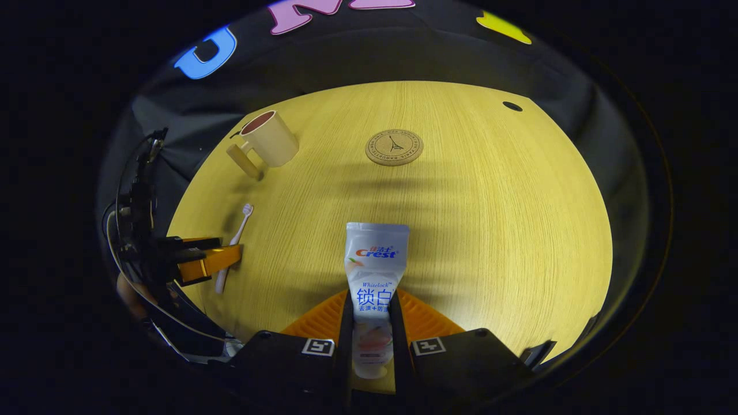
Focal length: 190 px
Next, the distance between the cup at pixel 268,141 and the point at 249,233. About 0.173 metres, straight-line.
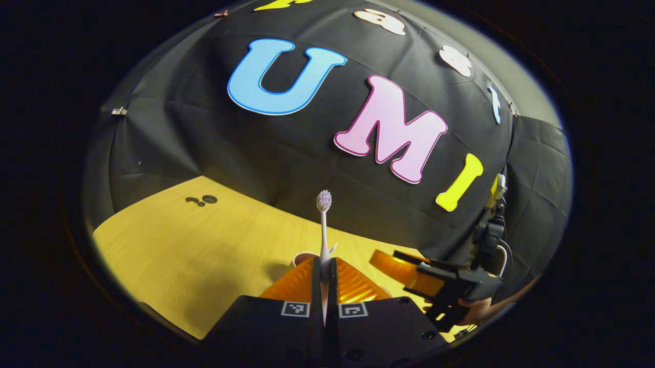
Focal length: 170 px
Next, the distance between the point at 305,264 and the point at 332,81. About 0.487 metres, straight-line.
